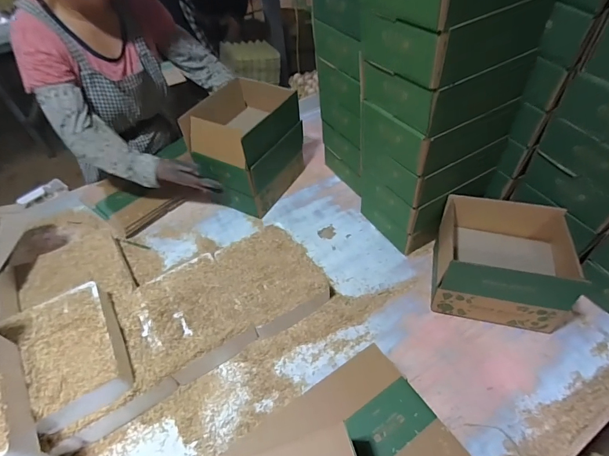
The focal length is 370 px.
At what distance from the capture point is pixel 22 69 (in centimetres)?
91.3

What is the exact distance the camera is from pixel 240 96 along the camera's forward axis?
109.7 centimetres

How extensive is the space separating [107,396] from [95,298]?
24.8 cm

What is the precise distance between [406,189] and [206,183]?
0.508m

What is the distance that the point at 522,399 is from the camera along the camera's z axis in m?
0.690

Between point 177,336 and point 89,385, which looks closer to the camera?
point 89,385

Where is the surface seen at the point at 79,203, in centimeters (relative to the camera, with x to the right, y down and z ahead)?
(-68.2, -7.2, 116.2)

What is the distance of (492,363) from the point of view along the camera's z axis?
0.736 m

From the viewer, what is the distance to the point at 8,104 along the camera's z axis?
2.256 meters

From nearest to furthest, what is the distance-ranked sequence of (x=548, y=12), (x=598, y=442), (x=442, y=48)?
1. (x=442, y=48)
2. (x=548, y=12)
3. (x=598, y=442)

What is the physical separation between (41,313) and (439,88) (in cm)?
85.2

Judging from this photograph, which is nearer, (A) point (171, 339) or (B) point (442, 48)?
(B) point (442, 48)

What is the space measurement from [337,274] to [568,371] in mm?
523

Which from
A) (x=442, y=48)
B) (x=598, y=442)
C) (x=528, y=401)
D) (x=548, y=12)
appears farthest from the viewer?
(x=598, y=442)

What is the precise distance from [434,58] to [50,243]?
42.71 inches

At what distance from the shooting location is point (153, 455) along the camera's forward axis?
68.9cm

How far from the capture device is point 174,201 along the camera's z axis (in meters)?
1.120

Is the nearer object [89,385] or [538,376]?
[89,385]

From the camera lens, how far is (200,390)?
75.6cm

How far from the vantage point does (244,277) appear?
847mm

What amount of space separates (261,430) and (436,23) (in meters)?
0.755

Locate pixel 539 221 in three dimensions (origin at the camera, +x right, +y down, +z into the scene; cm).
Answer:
(53.4, -1.5, 81.8)

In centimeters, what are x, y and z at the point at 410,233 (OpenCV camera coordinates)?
(25.1, 1.5, 85.6)
